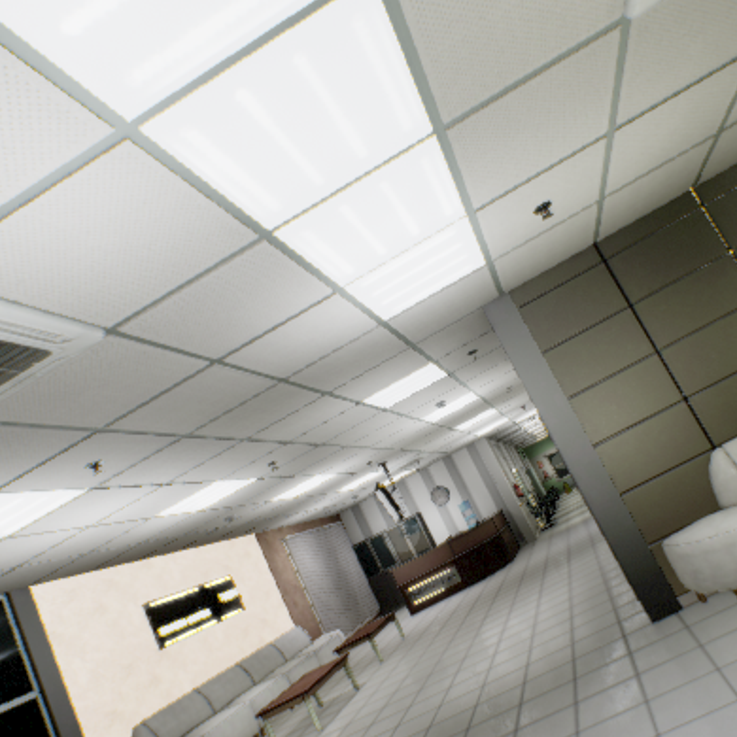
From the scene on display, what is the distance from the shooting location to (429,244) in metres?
4.10

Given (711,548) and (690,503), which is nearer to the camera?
(711,548)

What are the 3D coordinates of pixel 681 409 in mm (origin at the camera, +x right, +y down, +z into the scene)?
(2837, 368, 5124)

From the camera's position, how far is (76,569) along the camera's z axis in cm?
862

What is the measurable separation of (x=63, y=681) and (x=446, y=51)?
8524 mm

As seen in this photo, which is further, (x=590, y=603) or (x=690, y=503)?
(x=590, y=603)

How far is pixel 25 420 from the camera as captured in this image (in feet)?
13.0

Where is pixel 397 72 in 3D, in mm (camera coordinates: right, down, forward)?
(137, -1187, 2530)

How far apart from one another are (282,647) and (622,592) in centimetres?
765

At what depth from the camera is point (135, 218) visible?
8.85ft

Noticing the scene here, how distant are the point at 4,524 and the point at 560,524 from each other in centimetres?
1494

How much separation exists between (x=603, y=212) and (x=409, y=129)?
2.73 m

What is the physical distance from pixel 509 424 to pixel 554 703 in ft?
43.7

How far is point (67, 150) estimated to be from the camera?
2254 millimetres

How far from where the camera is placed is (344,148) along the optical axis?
2.83 m

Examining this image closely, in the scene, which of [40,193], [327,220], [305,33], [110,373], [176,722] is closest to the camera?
[305,33]

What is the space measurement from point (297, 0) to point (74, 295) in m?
1.69

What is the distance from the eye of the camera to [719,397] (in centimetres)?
504

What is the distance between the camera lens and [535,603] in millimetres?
8210

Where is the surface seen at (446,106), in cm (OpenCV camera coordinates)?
(38, -120, 285)

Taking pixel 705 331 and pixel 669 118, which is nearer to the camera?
pixel 669 118

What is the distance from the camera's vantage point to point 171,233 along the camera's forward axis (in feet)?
9.46

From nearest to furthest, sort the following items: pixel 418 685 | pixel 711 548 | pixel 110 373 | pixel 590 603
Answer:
pixel 110 373 < pixel 711 548 < pixel 590 603 < pixel 418 685
